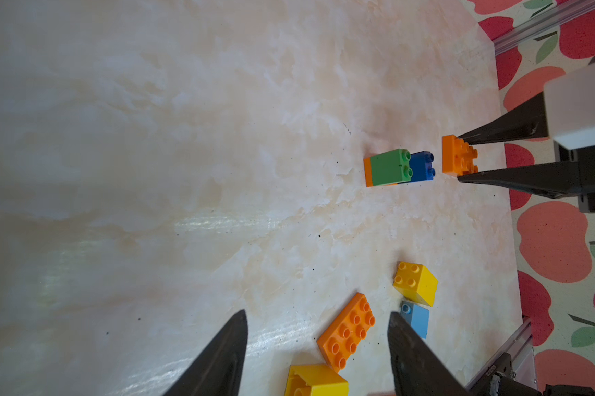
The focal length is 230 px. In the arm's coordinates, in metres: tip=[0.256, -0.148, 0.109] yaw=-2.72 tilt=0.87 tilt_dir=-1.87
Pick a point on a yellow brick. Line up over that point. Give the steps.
Yellow brick: at (414, 282)
Where the gripper would land: (237, 279)
Gap right in the image ≈ 0.193 m
Gap up in the image ≈ -0.023 m
Image right, in the arm's axes = (cos(yaw), sin(yaw)) = (cos(-2.72), sin(-2.72)) = (-0.912, -0.409)
Image up, in the arm's axes = (-sin(yaw), cos(yaw)) = (0.409, -0.912)
Move = gap right · image right + gap up · image up = 0.193 · (-0.912, -0.409) + (-0.023) · (0.409, -0.912) = (-0.185, -0.058) m
New position = tip + move = (0.256, -0.148) + (-0.185, -0.058) = (0.071, -0.206) m
Distance to move = √((-0.185)² + (-0.058)²) = 0.194 m
Lined up to begin with (within 0.02 m)? 0.194 ≥ 0.02, so no
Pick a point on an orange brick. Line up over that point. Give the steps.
Orange brick: at (348, 329)
Where the gripper would land: (237, 279)
Gap right in the image ≈ 0.101 m
Gap up in the image ≈ -0.052 m
Image right, in the arm's axes = (cos(yaw), sin(yaw)) = (cos(-2.72), sin(-2.72)) = (-0.912, -0.409)
Image up, in the arm's axes = (-sin(yaw), cos(yaw)) = (0.409, -0.912)
Move = gap right · image right + gap up · image up = 0.101 · (-0.912, -0.409) + (-0.052) · (0.409, -0.912) = (-0.113, 0.006) m
New position = tip + move = (0.256, -0.148) + (-0.113, 0.006) = (0.143, -0.142) m
Distance to move = √((-0.113)² + 0.006²) = 0.113 m
Lined up to begin with (within 0.02 m)? 0.113 ≥ 0.02, so no
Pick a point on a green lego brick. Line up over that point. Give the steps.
Green lego brick: at (389, 165)
Where the gripper would land: (237, 279)
Gap right in the image ≈ 0.142 m
Gap up in the image ≈ 0.096 m
Image right, in the arm's axes = (cos(yaw), sin(yaw)) = (cos(-2.72), sin(-2.72)) = (-0.912, -0.409)
Image up, in the arm's axes = (-sin(yaw), cos(yaw)) = (0.409, -0.912)
Move = gap right · image right + gap up · image up = 0.142 · (-0.912, -0.409) + 0.096 · (0.409, -0.912) = (-0.090, -0.146) m
New position = tip + move = (0.256, -0.148) + (-0.090, -0.146) = (0.166, -0.294) m
Distance to move = √((-0.090)² + (-0.146)²) = 0.172 m
Lined up to begin with (within 0.02 m)? 0.172 ≥ 0.02, so no
